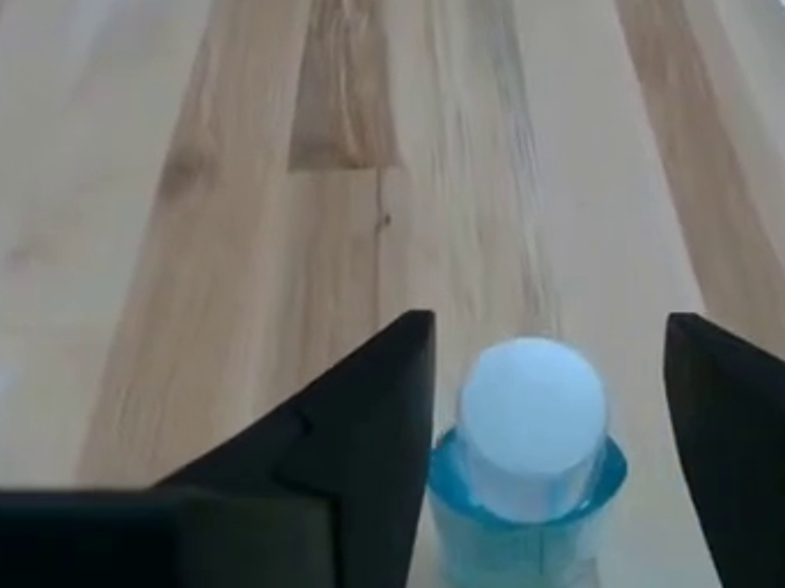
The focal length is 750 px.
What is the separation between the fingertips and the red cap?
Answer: The camera can't see the red cap from here.
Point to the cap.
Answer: x=529, y=407
